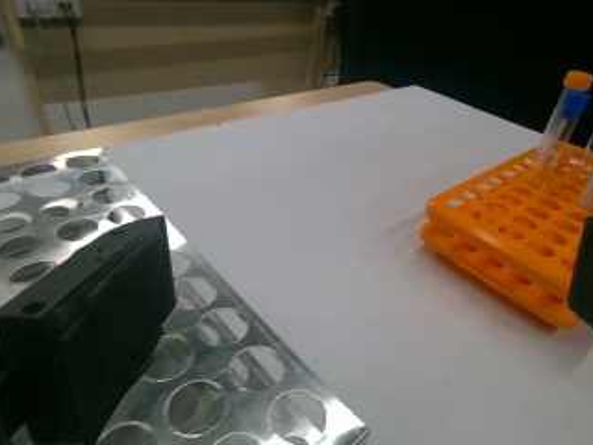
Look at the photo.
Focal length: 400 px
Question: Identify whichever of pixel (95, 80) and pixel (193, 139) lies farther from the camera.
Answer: pixel (95, 80)

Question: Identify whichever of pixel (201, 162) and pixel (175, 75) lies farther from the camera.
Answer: pixel (175, 75)

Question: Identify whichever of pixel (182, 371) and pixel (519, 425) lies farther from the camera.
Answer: pixel (519, 425)

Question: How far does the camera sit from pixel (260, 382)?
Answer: approximately 5.6 inches

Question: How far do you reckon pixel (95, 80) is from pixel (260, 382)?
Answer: approximately 62.7 inches

